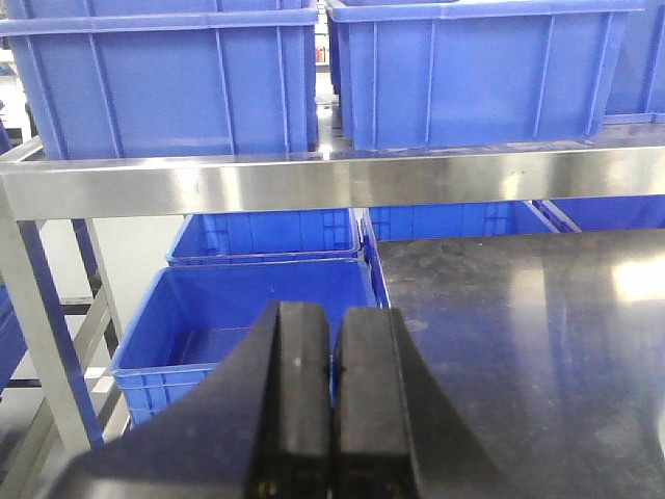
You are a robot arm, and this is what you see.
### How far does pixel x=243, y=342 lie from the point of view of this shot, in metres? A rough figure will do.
Approx. 0.10 metres

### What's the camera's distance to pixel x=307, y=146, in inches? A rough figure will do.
Approx. 24 inches

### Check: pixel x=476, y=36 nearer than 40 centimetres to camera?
No

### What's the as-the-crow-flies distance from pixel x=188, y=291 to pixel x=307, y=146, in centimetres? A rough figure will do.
Approx. 57 centimetres

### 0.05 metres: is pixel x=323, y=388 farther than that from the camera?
Yes

